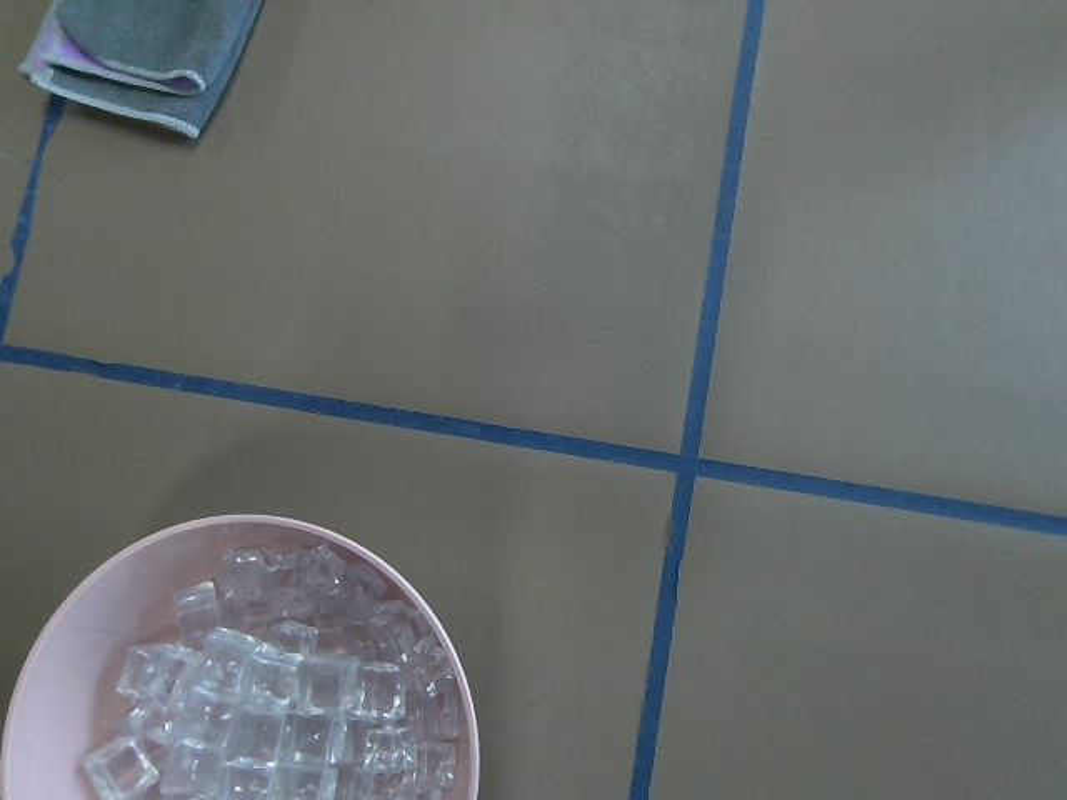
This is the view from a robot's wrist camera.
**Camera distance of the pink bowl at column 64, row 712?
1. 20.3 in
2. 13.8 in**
2

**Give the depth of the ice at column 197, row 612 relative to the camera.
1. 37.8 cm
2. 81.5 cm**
1

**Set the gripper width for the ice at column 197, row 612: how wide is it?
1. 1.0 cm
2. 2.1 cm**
2

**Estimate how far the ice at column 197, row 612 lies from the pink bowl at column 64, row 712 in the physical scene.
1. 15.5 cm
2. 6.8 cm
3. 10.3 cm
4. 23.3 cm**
2

